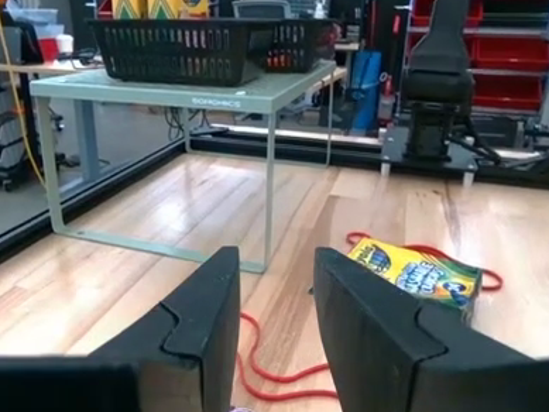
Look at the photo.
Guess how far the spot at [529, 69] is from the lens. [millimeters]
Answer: 3496 millimeters
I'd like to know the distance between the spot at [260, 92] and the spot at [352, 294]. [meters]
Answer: 0.306 meters
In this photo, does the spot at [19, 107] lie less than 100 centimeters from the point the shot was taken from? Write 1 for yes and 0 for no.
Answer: 0
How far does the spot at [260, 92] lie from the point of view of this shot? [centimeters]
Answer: 36.7 centimeters
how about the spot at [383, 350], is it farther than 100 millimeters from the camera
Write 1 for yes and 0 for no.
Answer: 0
